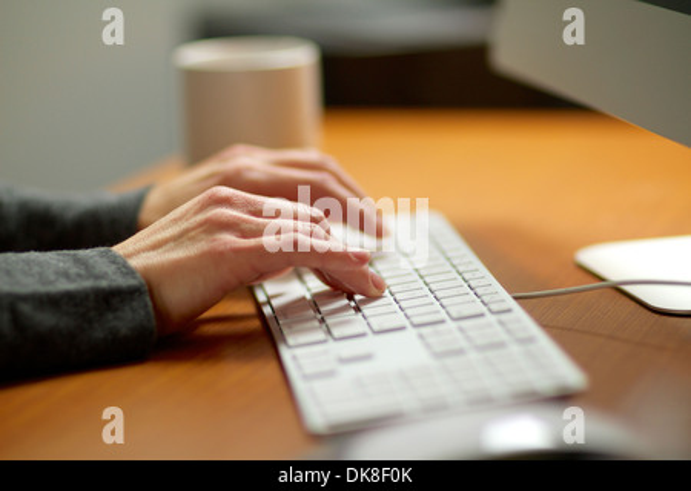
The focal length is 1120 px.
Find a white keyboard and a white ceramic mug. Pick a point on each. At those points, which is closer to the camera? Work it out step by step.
White keyboard: at (410, 339), depth ≈ 45.6 cm
White ceramic mug: at (249, 92), depth ≈ 69.8 cm
Comparison: 45.6 < 69.8
Closer to the camera: white keyboard
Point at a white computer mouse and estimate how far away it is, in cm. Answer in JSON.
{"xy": [496, 436], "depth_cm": 37.1}
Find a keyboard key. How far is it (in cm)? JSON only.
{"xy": [443, 341], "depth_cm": 45.0}
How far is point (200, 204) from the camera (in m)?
0.517
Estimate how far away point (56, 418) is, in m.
0.436
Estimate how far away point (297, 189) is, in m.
0.576
